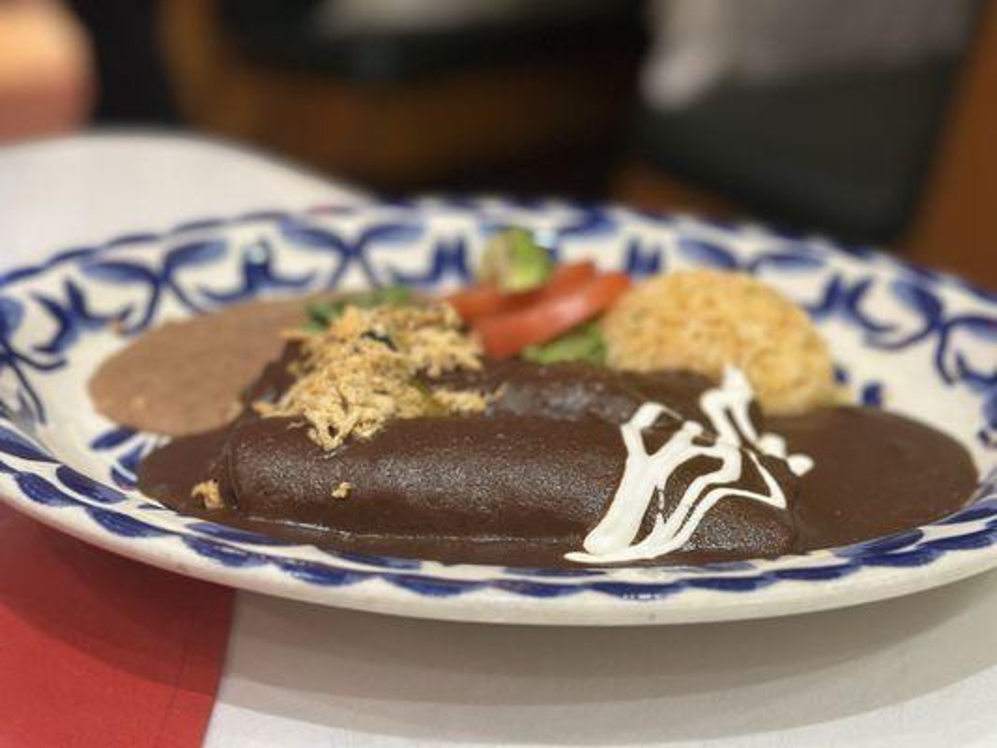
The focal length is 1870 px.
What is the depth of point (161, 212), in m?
0.722
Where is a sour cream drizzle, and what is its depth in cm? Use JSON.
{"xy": [700, 489], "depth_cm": 46.1}
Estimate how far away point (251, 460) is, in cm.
46.3
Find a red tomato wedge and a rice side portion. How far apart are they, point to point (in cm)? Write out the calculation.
Red tomato wedge: pixel (549, 315), depth ≈ 58.3 cm
Rice side portion: pixel (722, 335), depth ≈ 56.4 cm
Offset across the image ≈ 5.2 cm
Depth offset = 58.3 - 56.4 = 1.9 cm
Distance = √(offset across the image² + depth offset²) = √(5.2² + 1.9²) = 5.5 cm
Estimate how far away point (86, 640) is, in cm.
43.7
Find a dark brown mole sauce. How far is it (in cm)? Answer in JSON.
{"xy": [554, 475], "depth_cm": 46.1}
